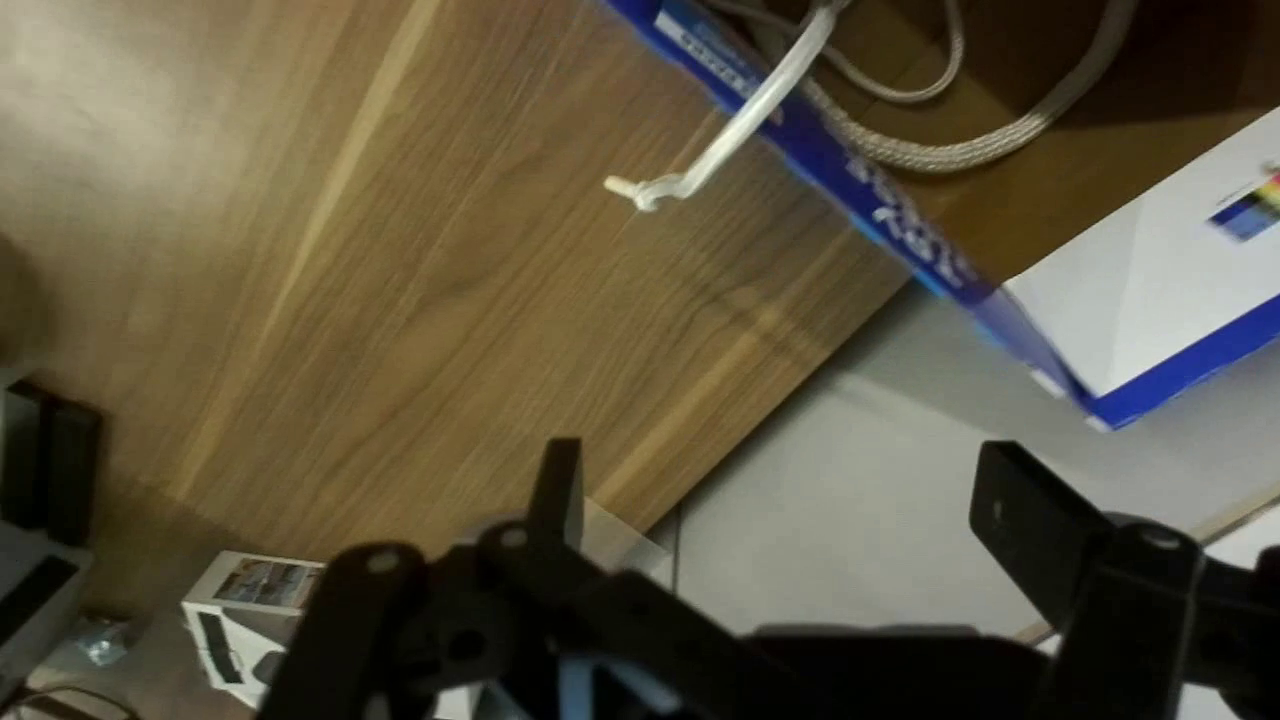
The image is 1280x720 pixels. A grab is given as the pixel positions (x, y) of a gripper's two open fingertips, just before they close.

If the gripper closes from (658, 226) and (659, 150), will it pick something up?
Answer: Yes

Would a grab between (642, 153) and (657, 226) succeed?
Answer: Yes

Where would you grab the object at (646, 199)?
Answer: [[640, 223], [655, 151]]

